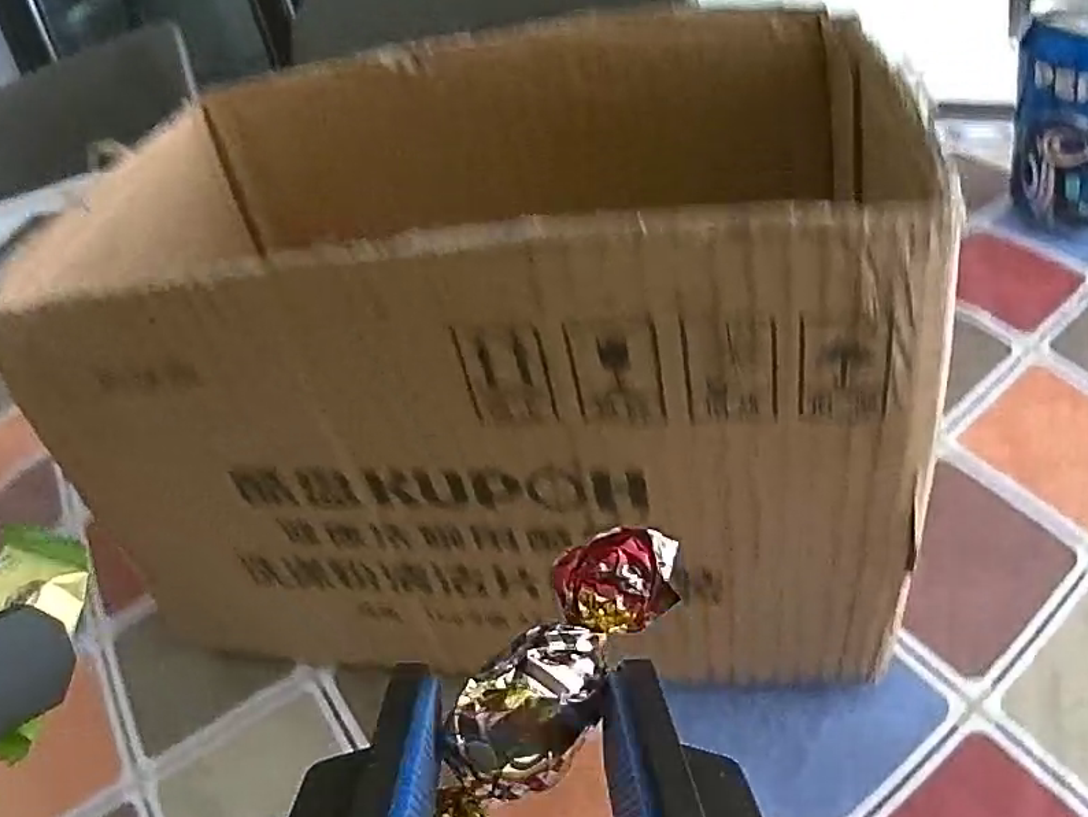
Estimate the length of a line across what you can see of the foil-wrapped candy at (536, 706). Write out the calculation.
Actual size ≈ 1.6 cm
Opposite edges: (480, 670), (581, 736)
Size in the image = √((581 − 480)² + (736 − 670)²) = 121 px
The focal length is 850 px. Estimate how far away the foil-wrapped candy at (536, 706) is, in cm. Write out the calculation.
Distance = focal length × actual size ÷ size in the image = 850 × 1.6 ÷ 121 = 11.2 cm
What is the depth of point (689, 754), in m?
0.094
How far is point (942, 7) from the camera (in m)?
1.122
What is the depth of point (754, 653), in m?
0.218
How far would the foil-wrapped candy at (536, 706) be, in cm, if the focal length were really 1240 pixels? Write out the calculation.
Distance = focal length × actual size ÷ size in the image = 1240 × 1.6 ÷ 121 = 16.4 cm
